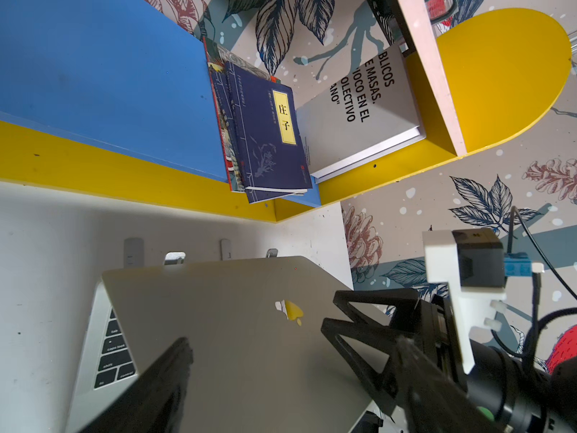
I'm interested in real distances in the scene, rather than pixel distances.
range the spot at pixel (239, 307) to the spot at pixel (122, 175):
0.270 meters
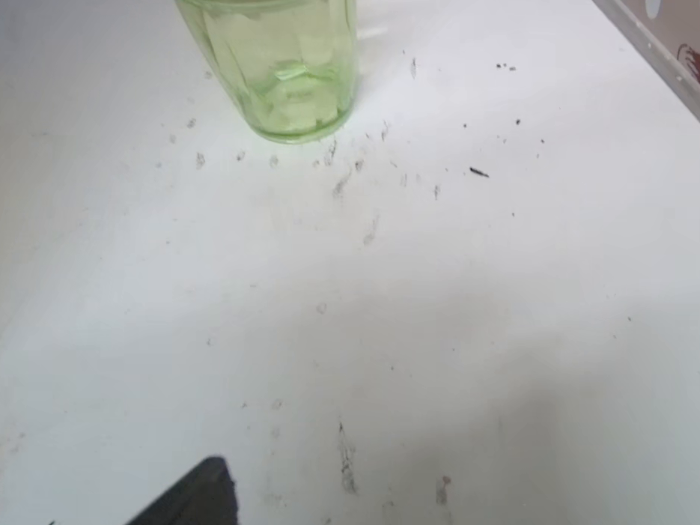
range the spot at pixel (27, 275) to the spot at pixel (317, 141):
0.122 meters
